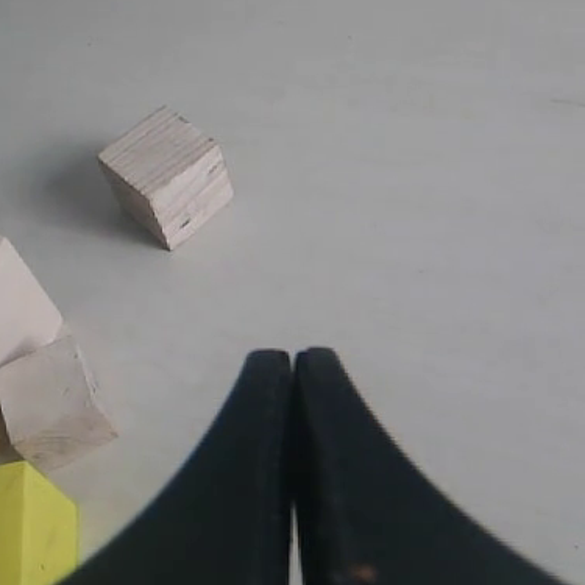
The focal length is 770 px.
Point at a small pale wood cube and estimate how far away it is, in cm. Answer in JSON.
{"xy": [166, 169], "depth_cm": 40.9}
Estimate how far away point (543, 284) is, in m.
0.396
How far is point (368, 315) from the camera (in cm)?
39.6
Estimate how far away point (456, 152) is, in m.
0.457
